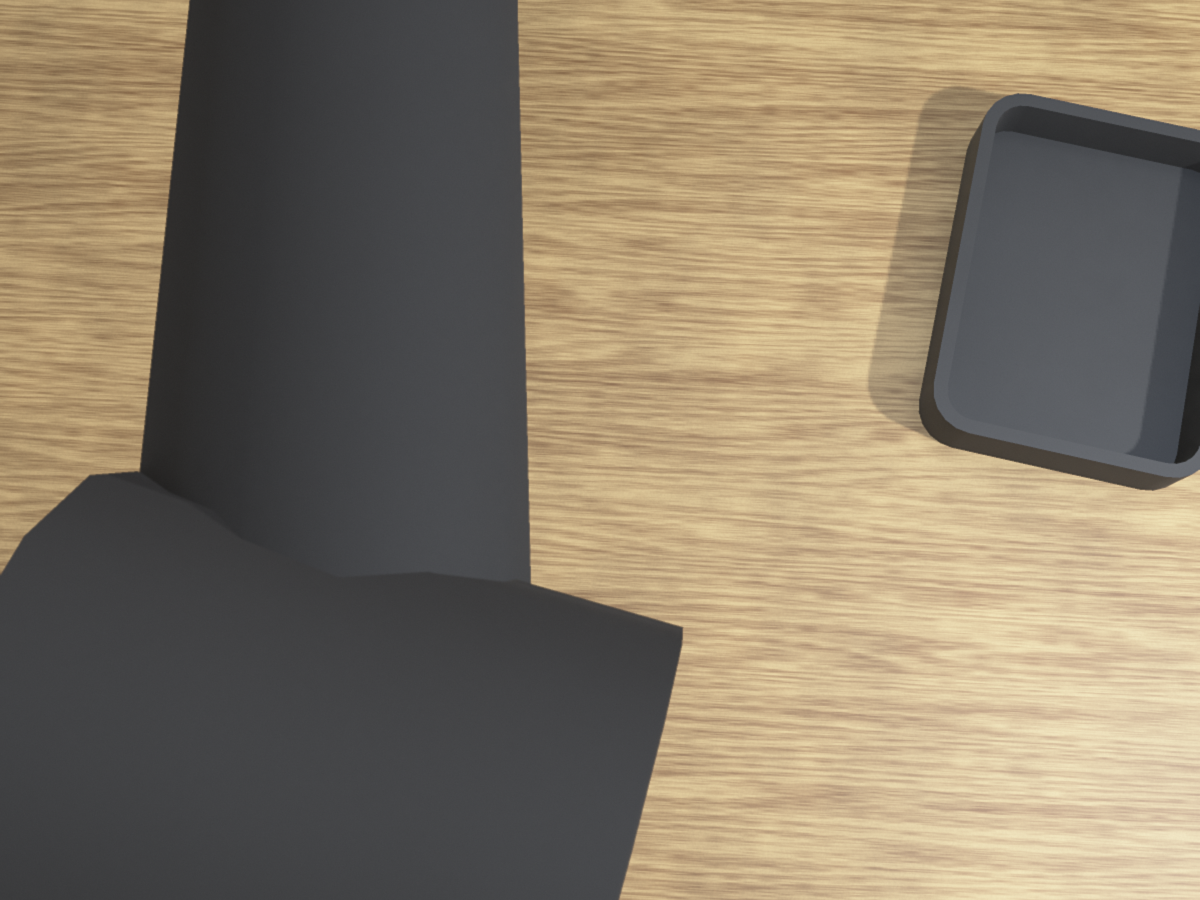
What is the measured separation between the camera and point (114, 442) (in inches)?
24.70

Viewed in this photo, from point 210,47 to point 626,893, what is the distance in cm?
43.8

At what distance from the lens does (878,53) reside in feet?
2.18

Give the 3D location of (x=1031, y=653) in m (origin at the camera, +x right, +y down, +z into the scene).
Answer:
(0.178, 0.084, 0.609)

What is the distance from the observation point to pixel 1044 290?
639mm

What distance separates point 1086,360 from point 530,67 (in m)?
0.28

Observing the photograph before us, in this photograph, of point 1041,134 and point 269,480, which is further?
point 1041,134

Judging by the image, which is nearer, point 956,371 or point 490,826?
point 490,826

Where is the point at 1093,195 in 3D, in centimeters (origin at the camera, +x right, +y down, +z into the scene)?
(21.7, -11.2, 64.8)

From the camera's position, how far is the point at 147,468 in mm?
205

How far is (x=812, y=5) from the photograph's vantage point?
2.200 feet

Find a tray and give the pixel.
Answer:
[1072,296]

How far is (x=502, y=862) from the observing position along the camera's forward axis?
162mm

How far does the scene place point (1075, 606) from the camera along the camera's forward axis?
61.3 centimetres

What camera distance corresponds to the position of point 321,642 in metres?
0.17

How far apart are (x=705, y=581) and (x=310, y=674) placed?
1.484 feet

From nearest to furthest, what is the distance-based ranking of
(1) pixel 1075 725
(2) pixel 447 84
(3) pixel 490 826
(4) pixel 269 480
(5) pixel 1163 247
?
(3) pixel 490 826 < (4) pixel 269 480 < (2) pixel 447 84 < (1) pixel 1075 725 < (5) pixel 1163 247

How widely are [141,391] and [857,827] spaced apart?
351 millimetres
